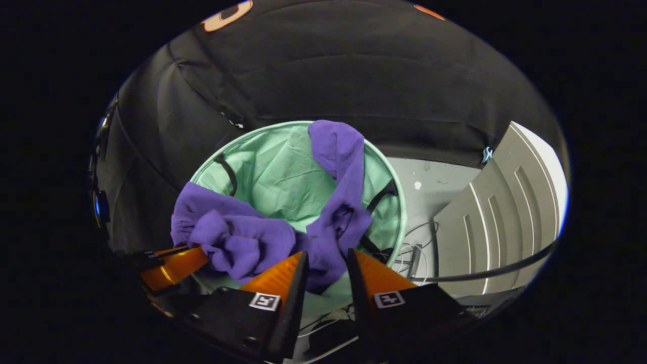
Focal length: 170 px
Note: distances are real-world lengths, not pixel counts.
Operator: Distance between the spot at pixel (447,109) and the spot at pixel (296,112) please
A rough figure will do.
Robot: 32 in
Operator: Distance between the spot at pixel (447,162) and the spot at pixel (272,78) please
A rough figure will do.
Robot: 48 in
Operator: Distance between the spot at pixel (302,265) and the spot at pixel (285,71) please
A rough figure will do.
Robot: 30 in
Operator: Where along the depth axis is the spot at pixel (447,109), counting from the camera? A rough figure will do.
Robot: 22 in
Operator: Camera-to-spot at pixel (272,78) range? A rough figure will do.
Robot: 22 in
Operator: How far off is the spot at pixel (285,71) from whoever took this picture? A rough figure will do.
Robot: 20 in
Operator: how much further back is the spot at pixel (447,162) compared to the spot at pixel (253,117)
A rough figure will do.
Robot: 5 in
